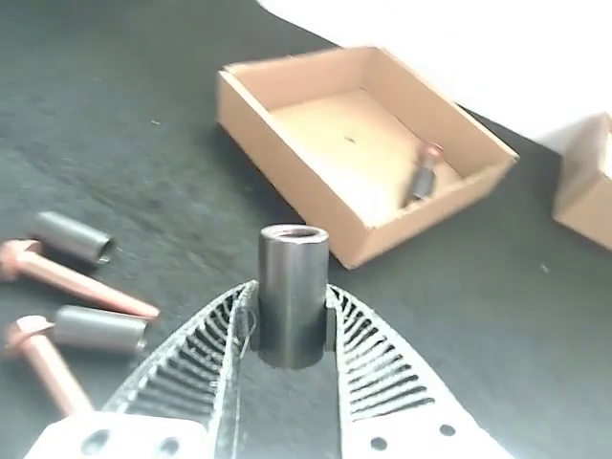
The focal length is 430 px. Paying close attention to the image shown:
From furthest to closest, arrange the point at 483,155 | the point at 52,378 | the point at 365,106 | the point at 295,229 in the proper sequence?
the point at 365,106, the point at 483,155, the point at 52,378, the point at 295,229

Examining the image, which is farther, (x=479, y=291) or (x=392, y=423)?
(x=479, y=291)

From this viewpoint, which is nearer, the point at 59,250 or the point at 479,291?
the point at 59,250

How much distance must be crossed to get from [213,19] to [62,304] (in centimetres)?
32.7

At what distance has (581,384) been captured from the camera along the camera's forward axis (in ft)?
0.810

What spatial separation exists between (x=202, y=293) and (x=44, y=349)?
0.234 feet

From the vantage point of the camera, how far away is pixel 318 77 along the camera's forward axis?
0.365m

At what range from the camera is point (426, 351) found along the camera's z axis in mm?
235

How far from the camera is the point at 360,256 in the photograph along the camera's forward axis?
247 millimetres

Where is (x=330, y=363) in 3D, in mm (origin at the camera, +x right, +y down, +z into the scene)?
(6, 67, 216)

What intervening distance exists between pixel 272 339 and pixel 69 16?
14.74 inches

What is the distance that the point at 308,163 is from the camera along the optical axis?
9.84 inches

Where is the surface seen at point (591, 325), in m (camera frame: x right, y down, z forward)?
(0.178, 0.062, 0.281)

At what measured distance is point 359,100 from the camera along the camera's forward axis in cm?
38.7

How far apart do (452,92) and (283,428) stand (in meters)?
0.375

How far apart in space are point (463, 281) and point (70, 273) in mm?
222

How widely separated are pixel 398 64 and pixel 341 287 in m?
0.217

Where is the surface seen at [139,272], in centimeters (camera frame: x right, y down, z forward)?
(-9.1, 2.2, 22.1)

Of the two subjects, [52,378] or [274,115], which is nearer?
[52,378]

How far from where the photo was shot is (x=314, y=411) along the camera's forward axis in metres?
0.199

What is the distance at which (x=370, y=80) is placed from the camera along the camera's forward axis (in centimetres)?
39.4

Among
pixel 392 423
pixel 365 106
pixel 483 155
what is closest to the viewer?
pixel 392 423

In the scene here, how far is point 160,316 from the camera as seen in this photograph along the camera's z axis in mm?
209
